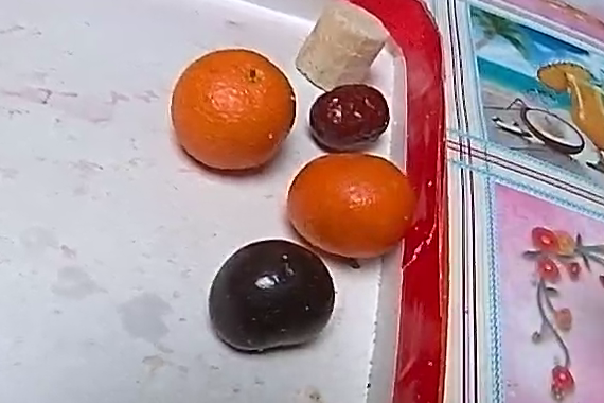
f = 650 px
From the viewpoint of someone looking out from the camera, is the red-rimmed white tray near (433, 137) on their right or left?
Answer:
right
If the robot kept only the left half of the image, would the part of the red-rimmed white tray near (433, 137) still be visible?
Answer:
no
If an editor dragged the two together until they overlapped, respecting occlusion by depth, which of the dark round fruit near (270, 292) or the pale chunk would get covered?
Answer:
the pale chunk
